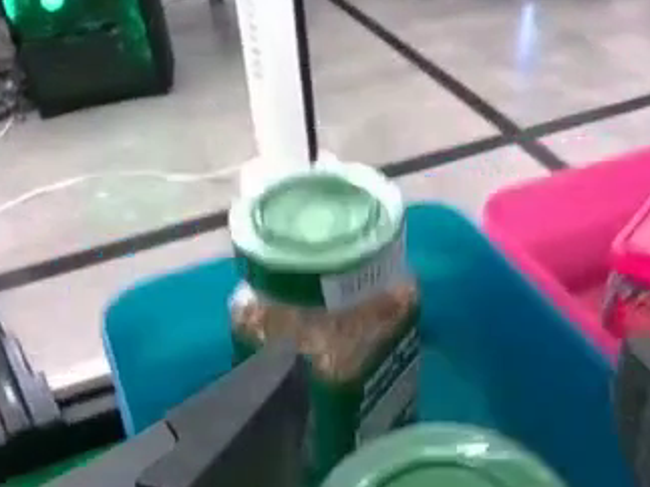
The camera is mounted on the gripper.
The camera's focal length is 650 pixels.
For this image, determine the depth of the surface at x=304, y=43. Report lengths in m. Reply in plain English. The range from the camera to the surface at x=304, y=43 is 1.74 m.
Work out which of the surface at x=262, y=133 and the surface at x=594, y=276 is closer to the camera. Reply in plain English. Of the surface at x=262, y=133 and the surface at x=594, y=276, the shallower in depth is the surface at x=594, y=276.
What's the distance to the surface at x=61, y=320 from the camera position in m? Reply in plain English. The z-distance from the camera to the surface at x=61, y=320 is 1.64 m.
How far off is the surface at x=552, y=371 from whoever took this picture in m? Reply in plain English. The estimated depth of the surface at x=552, y=371 from the camera is 0.20 m.
depth of the surface at x=39, y=288
Report lengths in m. Reply in plain English. The camera is separated from the surface at x=39, y=288 by 1.75 m.
distance camera the surface at x=526, y=208
Report lengths in m. Reply in plain English. The camera depth at the surface at x=526, y=208 is 0.25 m.
